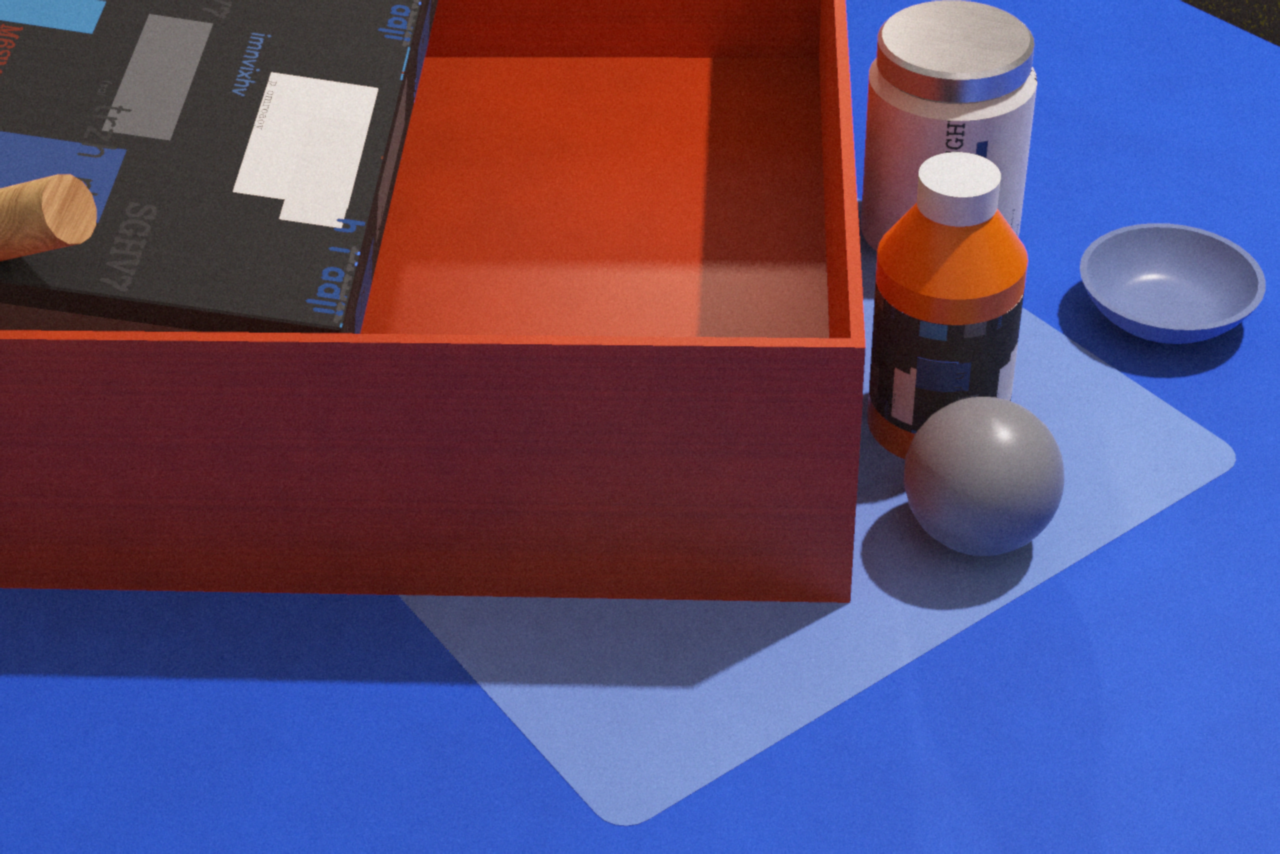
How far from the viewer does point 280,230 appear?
743 millimetres

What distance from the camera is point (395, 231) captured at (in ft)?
2.992

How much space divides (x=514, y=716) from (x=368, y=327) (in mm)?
235

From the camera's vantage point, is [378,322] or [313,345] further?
[378,322]

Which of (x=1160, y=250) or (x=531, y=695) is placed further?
(x=1160, y=250)

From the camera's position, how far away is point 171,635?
28.41 inches

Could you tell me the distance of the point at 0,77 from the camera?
0.782m

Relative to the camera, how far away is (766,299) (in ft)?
2.833

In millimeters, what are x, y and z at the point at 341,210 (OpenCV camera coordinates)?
(-115, -84, 756)

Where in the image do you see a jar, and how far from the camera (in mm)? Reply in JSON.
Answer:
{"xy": [946, 104], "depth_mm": 821}

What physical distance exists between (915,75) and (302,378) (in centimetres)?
30.4

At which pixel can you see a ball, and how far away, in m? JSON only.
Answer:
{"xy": [984, 476], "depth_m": 0.702}

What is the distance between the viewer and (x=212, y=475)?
699mm

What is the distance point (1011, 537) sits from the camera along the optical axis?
28.04 inches

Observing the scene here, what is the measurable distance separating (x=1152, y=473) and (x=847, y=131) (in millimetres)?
182

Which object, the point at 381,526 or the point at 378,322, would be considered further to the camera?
the point at 378,322

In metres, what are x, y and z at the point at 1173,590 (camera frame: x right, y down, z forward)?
(0.198, 0.061, 0.725)

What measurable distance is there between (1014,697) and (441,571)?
0.213m

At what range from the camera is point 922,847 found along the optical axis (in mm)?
639
